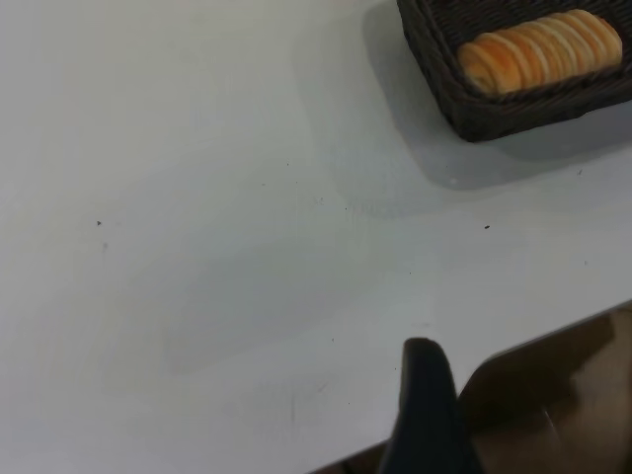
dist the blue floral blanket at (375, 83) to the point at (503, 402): Not in frame.
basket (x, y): (474, 104)
